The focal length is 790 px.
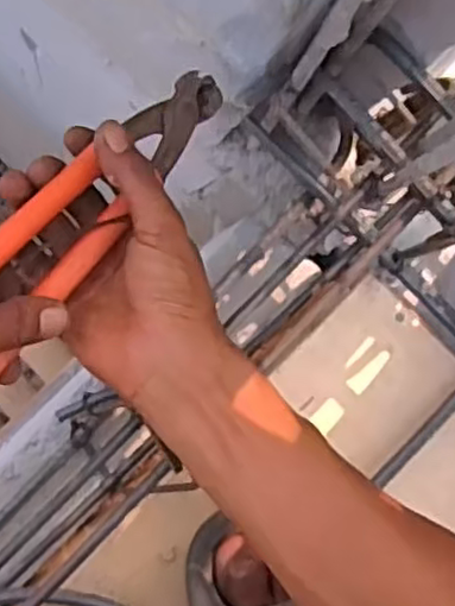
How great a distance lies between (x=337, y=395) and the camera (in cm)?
56.5

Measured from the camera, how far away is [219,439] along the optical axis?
382 mm

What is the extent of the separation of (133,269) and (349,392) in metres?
0.234

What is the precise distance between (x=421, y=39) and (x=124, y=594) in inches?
15.61

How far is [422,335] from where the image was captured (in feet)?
1.870

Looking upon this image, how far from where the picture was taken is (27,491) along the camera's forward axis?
56.2 cm

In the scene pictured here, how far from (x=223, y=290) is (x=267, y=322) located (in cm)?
4.3

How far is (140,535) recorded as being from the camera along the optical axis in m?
0.539

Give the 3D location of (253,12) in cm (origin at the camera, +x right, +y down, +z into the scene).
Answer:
(1.1, -13.8, 37.7)

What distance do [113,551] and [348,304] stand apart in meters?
0.236

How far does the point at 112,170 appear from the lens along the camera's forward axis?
0.379 metres

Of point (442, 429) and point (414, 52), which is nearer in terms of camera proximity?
point (414, 52)

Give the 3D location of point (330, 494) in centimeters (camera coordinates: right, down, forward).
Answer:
(4.5, 8.7, 36.5)

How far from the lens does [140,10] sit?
0.496 meters

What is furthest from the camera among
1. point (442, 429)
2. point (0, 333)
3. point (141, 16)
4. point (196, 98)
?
point (442, 429)

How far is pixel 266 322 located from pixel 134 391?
223 millimetres

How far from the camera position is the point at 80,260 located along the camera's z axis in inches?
16.00

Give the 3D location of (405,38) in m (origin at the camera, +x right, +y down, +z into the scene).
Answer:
(0.099, -0.149, 0.461)

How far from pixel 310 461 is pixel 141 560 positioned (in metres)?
0.216

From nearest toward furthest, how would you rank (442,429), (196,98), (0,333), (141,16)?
1. (0,333)
2. (196,98)
3. (141,16)
4. (442,429)

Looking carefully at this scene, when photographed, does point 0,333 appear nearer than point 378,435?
Yes

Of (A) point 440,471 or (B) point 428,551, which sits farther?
(A) point 440,471

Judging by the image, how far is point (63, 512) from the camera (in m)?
0.565
